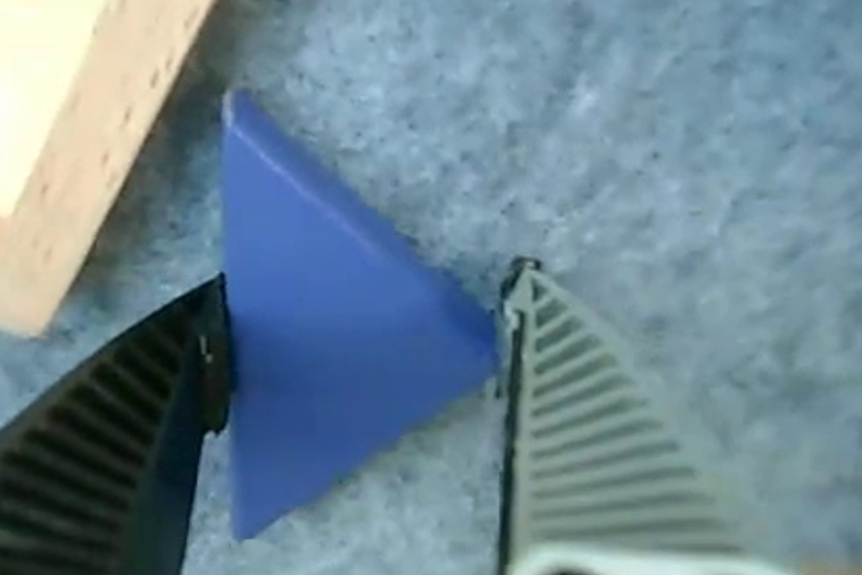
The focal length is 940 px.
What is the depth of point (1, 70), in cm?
10.3
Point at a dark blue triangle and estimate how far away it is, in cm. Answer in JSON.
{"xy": [355, 338], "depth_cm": 11.4}
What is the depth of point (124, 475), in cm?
9.3
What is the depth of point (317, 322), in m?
0.113
